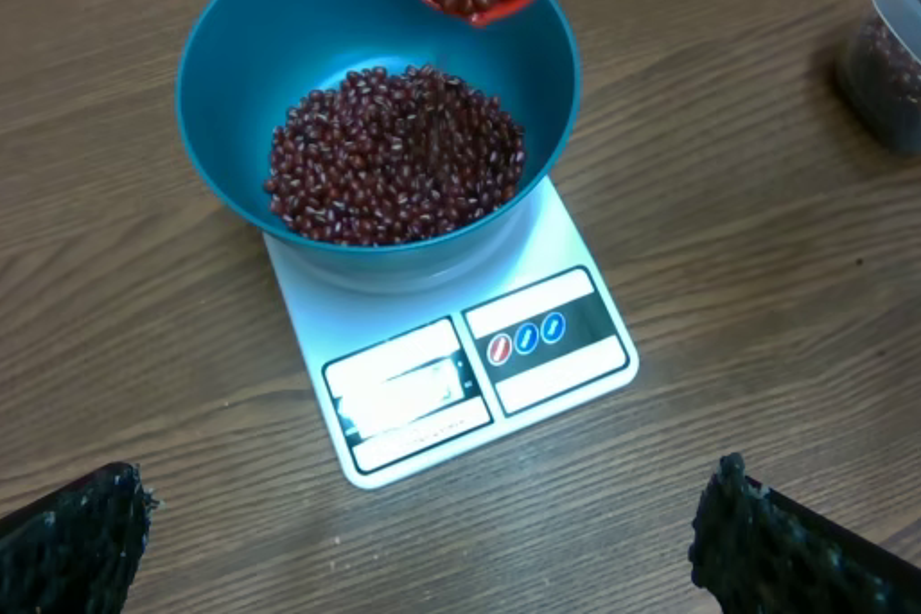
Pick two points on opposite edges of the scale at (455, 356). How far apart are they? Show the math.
True span ≈ 15.0 cm
Edge pixels: (307, 367), (592, 264)
Span in pixels = √((592 − 307)² + (367 − 264)²) = 303 px
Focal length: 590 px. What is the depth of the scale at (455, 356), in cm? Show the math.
Distance from the camera = focal length × true span / span in pixels = 590 × 15.0 / 303 = 29.2 cm
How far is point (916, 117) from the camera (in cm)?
30.9
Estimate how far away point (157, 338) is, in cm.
30.9
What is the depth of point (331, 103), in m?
0.30
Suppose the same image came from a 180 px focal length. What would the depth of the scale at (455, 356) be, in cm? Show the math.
Distance from the camera = focal length × true span / span in pixels = 180 × 15.0 / 303 = 8.9 cm
